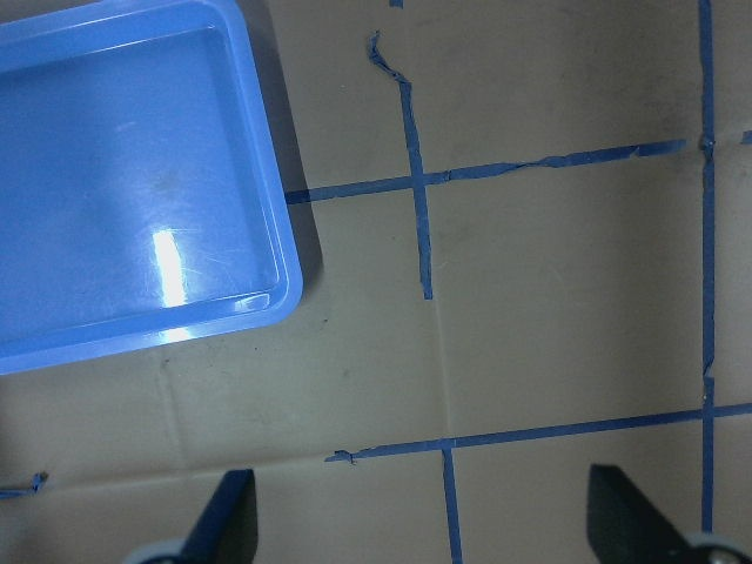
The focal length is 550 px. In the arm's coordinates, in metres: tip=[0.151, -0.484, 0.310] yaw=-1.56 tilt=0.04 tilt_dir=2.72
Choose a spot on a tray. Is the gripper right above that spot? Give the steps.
Tray: pixel (282, 235)
Where the gripper would land: (398, 296)
Error right in the image ≈ -0.092 m
Error up in the image ≈ 0.056 m
Image right, in the arm's axes = (cos(yaw), sin(yaw)) = (cos(-1.56), sin(-1.56)) = (0.011, -1.000)
Image up, in the arm's axes = (-sin(yaw), cos(yaw)) = (1.000, 0.011)
Move = error right × image right + error up × image up = -0.092 × (0.011, -1.000) + 0.056 × (1.000, 0.011) = (0.055, 0.093) m
Target = tip + move = (0.151, -0.484) + (0.055, 0.093) = (0.206, -0.391) m
Length of the move = √(0.055² + 0.093²) = 0.108 m
Lined up (within 0.02 m)? 0.108 ≥ 0.02, so no
